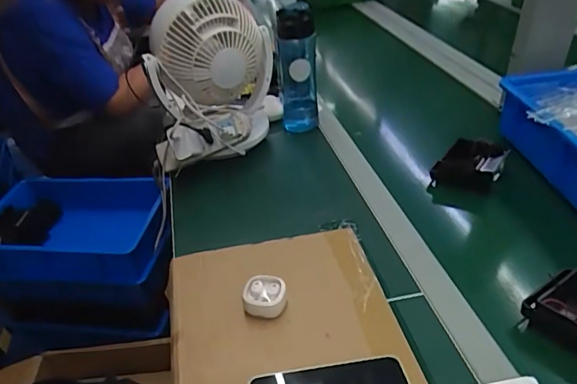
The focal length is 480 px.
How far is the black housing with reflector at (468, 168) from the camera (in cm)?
74.9
